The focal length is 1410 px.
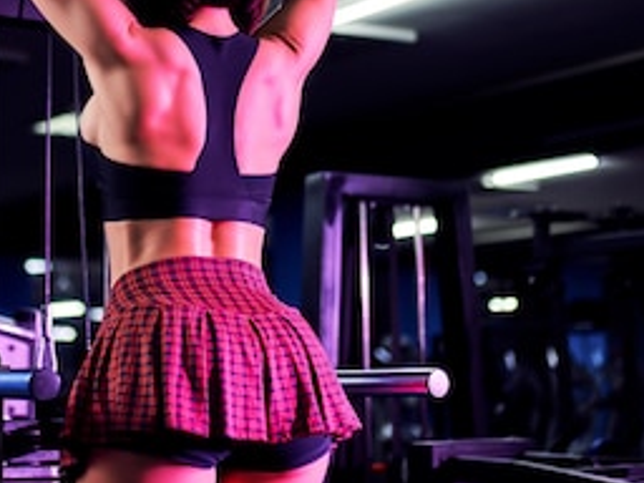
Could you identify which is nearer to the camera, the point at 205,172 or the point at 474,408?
the point at 205,172

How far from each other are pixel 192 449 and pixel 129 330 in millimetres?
156

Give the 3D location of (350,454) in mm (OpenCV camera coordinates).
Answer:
(78, 581, 3891)

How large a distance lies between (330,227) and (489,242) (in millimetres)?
13830

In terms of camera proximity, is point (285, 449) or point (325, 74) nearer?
point (285, 449)

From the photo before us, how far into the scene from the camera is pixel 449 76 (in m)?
8.46

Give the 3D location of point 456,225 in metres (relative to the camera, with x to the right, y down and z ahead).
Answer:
(0.34, -0.04, 3.62)

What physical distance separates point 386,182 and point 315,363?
1940mm

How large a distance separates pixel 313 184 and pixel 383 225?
1.69 ft

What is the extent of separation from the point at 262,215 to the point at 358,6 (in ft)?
17.0

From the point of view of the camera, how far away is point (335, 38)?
24.4ft

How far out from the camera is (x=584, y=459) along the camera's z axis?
3.74m

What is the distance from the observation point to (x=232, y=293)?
1.72 meters

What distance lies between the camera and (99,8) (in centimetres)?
170

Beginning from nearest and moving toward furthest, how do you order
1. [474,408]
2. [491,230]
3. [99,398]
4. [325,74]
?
[99,398] → [474,408] → [325,74] → [491,230]

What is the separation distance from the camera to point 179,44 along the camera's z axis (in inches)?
68.3

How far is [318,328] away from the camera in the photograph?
3459 mm

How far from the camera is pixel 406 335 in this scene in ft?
50.6

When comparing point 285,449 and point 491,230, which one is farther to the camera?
point 491,230

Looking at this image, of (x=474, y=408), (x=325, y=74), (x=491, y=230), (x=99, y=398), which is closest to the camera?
(x=99, y=398)

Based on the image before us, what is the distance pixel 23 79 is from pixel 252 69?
6620 mm

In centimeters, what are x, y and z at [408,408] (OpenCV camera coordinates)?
(78, 151, 1293)

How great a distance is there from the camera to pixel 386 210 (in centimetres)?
396
